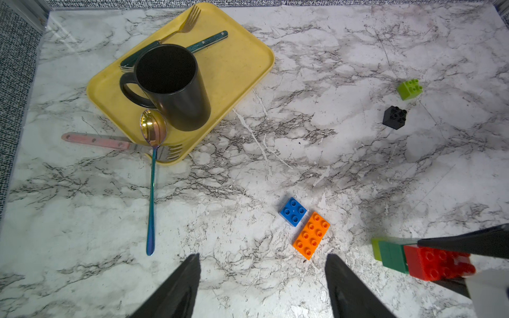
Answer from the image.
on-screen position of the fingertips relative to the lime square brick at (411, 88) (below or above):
Below.
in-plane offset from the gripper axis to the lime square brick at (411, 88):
0.300 m right, 0.051 m up.
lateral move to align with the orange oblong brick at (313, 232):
0.083 m right.
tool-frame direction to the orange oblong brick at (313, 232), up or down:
Down.
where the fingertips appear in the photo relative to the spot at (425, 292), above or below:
Above.
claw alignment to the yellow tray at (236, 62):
0.048 m left, 0.094 m up.
